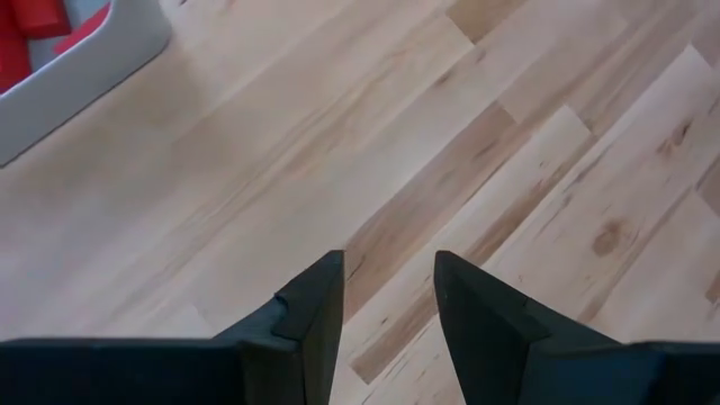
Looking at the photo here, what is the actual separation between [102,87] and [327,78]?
0.150 m

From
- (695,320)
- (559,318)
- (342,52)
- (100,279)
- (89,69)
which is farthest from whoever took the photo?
(695,320)

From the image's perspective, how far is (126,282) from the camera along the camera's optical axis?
0.238 meters

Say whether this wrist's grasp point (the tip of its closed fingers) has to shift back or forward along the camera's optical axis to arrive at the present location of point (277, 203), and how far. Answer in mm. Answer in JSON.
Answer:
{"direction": "forward", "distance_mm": 149}

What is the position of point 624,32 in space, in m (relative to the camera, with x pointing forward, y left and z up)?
(0.322, -0.234, 0.155)

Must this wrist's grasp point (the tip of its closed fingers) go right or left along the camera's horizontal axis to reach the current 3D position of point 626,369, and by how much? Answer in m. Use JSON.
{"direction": "right", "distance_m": 0.021}

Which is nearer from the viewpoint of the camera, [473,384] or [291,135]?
[473,384]

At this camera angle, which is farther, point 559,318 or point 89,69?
point 89,69

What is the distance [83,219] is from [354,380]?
21.2cm

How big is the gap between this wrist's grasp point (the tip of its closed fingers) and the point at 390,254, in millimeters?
161

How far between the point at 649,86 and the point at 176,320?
0.429 meters

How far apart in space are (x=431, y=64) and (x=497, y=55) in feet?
0.194

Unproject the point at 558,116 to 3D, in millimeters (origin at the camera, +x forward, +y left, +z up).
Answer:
(303, -164, 75)

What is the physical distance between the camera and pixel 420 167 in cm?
27.9

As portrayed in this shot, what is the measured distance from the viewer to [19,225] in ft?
0.756

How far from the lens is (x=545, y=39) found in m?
0.307

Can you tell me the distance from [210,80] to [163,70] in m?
0.032

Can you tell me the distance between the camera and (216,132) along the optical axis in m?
0.255

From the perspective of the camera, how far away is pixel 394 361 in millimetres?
264

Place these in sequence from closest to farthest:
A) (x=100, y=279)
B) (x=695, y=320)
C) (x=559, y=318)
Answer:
1. (x=559, y=318)
2. (x=100, y=279)
3. (x=695, y=320)

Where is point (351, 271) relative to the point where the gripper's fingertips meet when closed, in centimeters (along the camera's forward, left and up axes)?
(15.4, 1.8, -2.8)

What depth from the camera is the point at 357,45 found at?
27.8cm

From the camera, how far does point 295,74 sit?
10.55 inches

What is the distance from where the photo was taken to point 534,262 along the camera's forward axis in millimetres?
289

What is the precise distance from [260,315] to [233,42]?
0.825 feet

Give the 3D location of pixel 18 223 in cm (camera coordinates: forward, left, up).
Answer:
(23.0, 21.9, -1.1)
